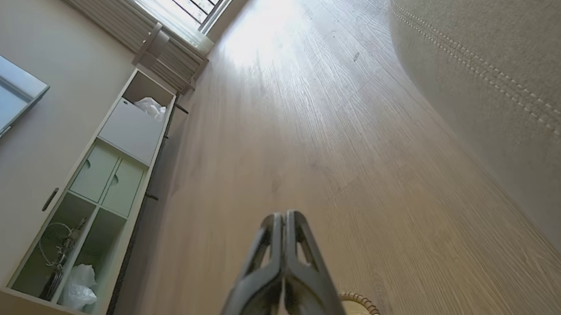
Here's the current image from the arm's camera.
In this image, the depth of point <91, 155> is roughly 1.68 m.
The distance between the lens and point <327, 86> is 1.15 m.
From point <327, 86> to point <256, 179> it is 0.40 m.
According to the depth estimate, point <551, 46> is 0.19 m from the camera.
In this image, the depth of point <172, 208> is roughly 1.77 m.
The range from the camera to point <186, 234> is 1.44 m.
